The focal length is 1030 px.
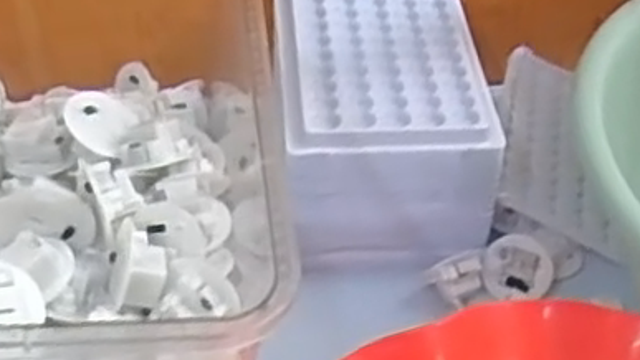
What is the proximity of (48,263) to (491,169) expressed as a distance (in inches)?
8.10

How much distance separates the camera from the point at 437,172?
1.512 feet

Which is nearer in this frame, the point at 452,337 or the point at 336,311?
the point at 452,337

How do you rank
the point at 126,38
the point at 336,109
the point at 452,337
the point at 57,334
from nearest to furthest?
the point at 57,334, the point at 452,337, the point at 336,109, the point at 126,38

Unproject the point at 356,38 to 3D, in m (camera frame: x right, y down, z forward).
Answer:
(0.018, -0.068, 0.497)

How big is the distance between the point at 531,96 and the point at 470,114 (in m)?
0.094

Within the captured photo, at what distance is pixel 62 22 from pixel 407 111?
0.207 meters

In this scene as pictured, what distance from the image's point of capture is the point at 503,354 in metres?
0.384

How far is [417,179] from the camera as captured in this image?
0.463 meters

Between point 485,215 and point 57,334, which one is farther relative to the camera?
point 485,215

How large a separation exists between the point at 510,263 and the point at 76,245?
207 millimetres

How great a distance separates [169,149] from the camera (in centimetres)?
39.5

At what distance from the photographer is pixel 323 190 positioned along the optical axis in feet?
1.506

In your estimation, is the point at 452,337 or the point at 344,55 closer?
the point at 452,337

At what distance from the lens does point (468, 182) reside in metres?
0.466

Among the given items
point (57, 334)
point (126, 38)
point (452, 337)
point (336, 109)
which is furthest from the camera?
point (126, 38)

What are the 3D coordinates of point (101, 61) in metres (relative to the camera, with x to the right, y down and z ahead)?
(-0.117, -0.063, 0.560)

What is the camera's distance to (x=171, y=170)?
1.316ft

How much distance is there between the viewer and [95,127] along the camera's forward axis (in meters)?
0.405

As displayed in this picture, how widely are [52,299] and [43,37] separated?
0.794ft

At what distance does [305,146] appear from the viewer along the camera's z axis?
448 millimetres

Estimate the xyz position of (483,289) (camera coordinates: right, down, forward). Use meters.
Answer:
(0.077, 0.052, 0.479)
